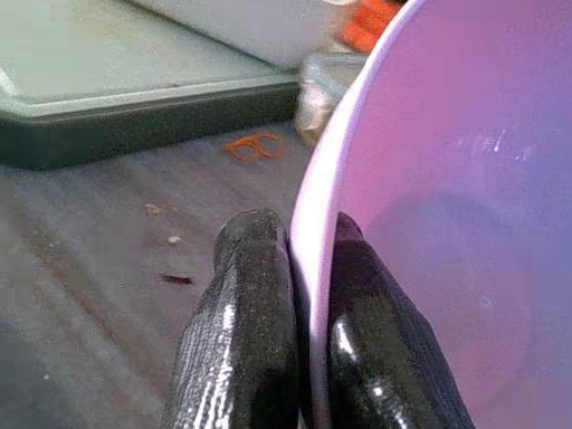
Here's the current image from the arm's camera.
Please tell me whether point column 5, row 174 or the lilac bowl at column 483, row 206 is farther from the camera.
point column 5, row 174
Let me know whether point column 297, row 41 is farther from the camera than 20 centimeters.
Yes.
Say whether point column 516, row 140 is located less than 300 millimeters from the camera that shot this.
Yes.
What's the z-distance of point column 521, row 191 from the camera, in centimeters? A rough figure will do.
15
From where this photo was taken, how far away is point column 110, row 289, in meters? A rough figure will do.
0.16
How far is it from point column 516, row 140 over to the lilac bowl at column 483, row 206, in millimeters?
23
